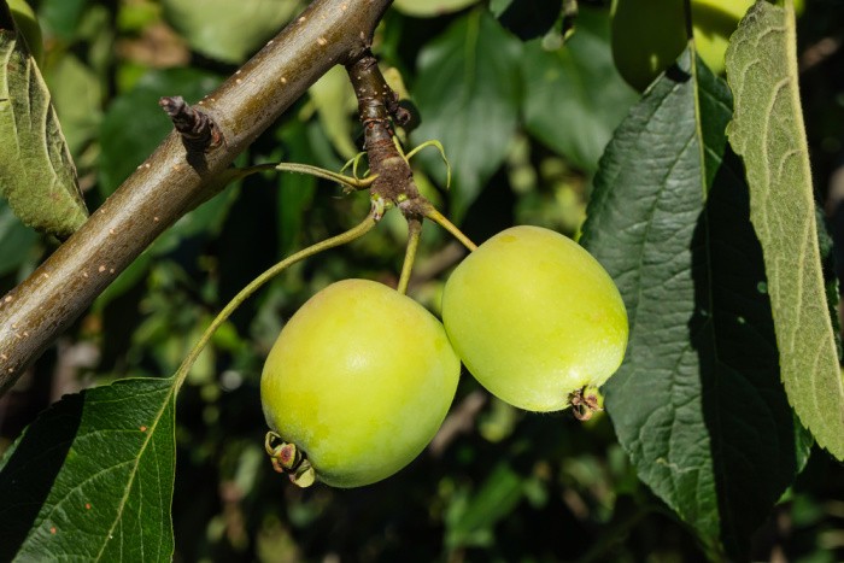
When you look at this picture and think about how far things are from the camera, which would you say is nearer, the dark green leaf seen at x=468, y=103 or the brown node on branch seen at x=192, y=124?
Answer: The brown node on branch.
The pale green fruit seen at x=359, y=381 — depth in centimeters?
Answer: 27 cm.
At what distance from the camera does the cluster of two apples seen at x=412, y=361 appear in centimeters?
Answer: 28 cm.
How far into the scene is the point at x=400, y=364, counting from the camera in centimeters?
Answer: 27 cm.
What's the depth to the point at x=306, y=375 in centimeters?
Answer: 27 cm.
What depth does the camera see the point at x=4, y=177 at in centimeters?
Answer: 29 cm.
